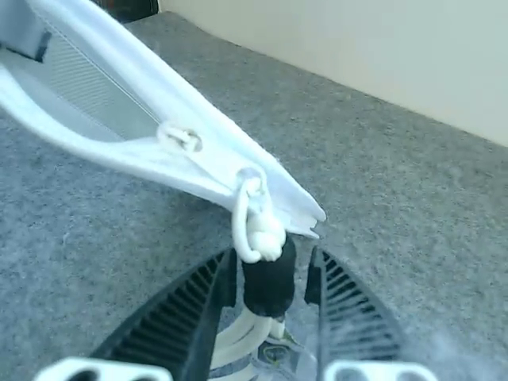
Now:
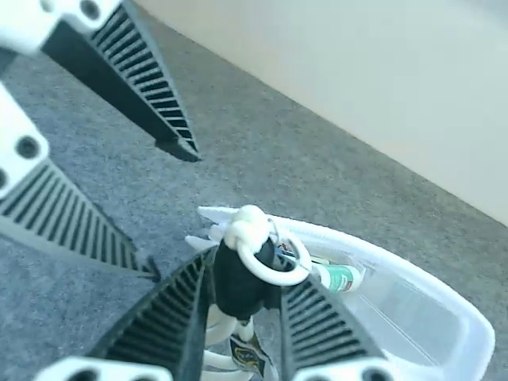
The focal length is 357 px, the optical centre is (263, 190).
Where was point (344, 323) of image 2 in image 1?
on the gripper
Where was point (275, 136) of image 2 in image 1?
[359, 142]
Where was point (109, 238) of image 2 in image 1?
moved
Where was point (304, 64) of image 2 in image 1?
[386, 51]
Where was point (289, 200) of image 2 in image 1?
[392, 226]
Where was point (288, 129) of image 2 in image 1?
[375, 132]
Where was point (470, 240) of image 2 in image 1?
out of view
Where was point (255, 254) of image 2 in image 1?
moved
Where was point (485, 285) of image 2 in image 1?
out of view
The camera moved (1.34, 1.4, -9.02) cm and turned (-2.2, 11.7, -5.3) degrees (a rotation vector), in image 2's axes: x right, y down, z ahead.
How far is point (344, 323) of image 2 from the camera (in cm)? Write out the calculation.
Same point in image 1: it moves with the camera, so can't triangulate
Depth by eye ~ 9.0 cm
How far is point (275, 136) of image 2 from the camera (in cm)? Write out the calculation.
Same point in image 1: (359, 142)
Lens distortion: small
Without the rotation = (359, 142) rotated by (2.2, -11.7, 5.3) degrees = (289, 135)
Disparity in x = 289 - 275 = 14 px
Pixels from centre = 289 - 263 = 26 px
Depth = (focal length * move right - pixels from centre * move ahead) / disparity = (357 * 1.34 - 26 * (-9.02)) / 14 = (478.38 - (-234.52)) / 14 = 712.9 / 14 = 50.9 cm
